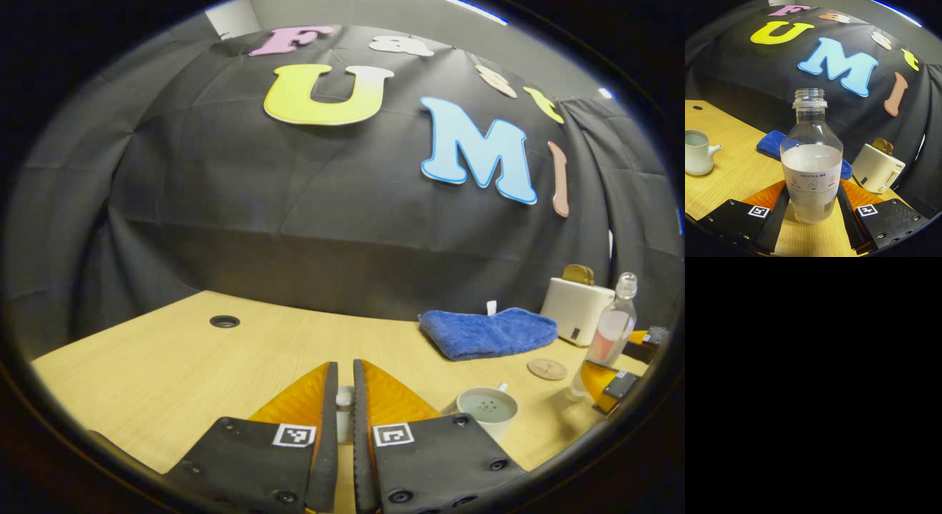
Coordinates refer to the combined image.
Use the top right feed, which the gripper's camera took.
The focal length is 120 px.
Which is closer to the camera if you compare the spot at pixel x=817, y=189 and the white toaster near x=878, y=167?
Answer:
the spot at pixel x=817, y=189
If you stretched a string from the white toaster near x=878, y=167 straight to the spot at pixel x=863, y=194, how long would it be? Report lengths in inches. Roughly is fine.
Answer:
~11 in
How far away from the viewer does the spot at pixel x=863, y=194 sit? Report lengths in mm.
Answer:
~90 mm
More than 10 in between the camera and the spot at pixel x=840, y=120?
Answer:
yes
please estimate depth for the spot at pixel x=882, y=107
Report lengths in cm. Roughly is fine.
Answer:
~51 cm
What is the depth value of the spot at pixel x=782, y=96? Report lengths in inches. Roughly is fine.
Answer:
~18 in
